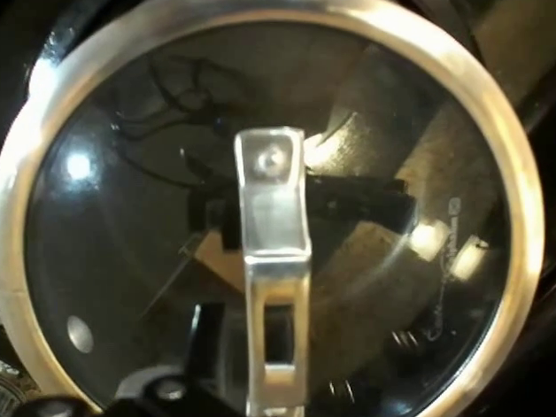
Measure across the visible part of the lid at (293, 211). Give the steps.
Actual size ~ 18.0 cm
Edge pixels: (5, 146), (539, 267)
Apparent size = sqrt((539 - 5)**2 + (267 - 146)**2) = 548 px
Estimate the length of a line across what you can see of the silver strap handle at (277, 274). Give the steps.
Actual size ~ 1.8 cm
Edge pixels: (245, 276), (310, 273)
Apparent size = sqrt((310 - 245)**2 + (276 - 273)**2) = 65 px
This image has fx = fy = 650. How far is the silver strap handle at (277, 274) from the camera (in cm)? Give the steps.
Distance = focal length * actual size / apparent size = 650 * 1.8 / 65 = 18.0 cm
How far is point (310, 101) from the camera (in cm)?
20.4
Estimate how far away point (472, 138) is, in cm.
20.9
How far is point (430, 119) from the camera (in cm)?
20.8
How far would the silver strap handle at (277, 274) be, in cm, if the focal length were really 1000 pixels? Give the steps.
Distance = focal length * actual size / apparent size = 1000 * 1.8 / 65 = 27.7 cm
